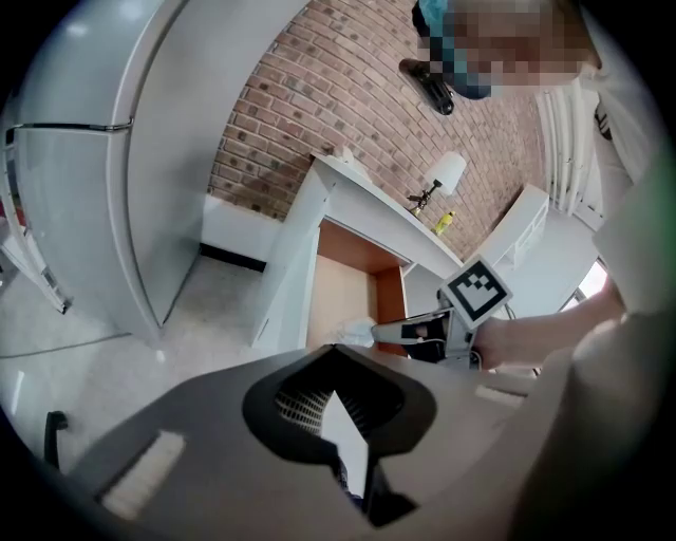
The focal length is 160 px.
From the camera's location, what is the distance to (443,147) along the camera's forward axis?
0.696 meters

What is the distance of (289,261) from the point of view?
366 millimetres

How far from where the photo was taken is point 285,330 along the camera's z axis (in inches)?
11.13

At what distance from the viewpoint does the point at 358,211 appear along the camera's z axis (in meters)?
0.292

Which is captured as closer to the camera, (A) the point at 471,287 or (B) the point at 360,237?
(A) the point at 471,287

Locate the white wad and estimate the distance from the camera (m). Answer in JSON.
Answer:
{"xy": [358, 333], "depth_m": 0.238}

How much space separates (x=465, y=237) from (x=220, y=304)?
1.973 metres

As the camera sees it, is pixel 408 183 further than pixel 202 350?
Yes

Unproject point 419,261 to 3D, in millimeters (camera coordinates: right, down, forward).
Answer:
(249, -21, 439)

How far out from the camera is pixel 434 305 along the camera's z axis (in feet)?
2.759

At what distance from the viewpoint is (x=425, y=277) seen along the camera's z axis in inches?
37.76

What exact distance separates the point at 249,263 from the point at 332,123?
0.853 m

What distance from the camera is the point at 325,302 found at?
386mm

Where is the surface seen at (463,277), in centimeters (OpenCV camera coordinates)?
(15.0, 1.0, 15.8)

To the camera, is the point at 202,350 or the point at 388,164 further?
the point at 388,164

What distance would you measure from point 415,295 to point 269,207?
3.228 feet

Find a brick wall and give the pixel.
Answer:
[318,96]

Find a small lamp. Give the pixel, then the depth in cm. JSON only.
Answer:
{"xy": [449, 172], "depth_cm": 55.6}

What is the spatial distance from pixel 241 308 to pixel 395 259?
0.726 meters

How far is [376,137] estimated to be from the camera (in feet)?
2.070
